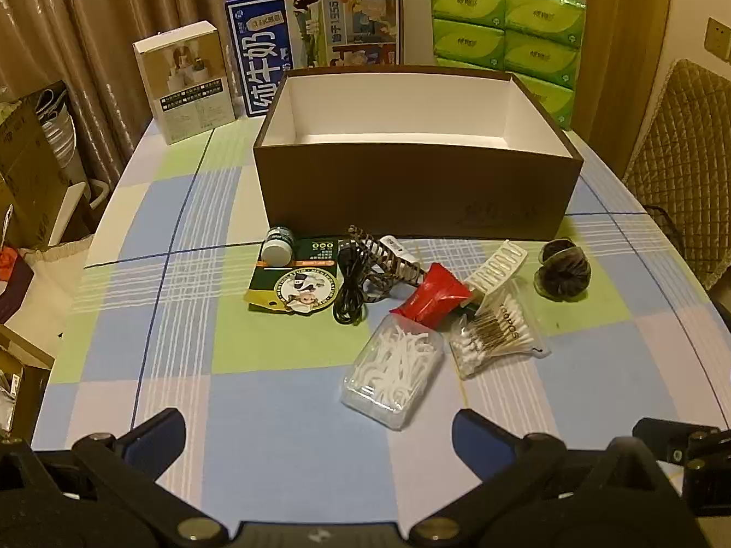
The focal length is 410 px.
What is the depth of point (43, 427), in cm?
32.8
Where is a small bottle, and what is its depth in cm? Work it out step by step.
Position in the image: (277, 248)
Opposite edges: (273, 267), (283, 227)
Apparent span = √((283 − 273)² + (267 − 227)²) = 41 px
Physical span ≈ 4.4 cm
Distance from the camera = focal length × physical span / apparent span = 410 × 4.4 / 41 = 44.0 cm
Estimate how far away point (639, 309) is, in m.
0.349
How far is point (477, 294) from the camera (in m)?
0.331
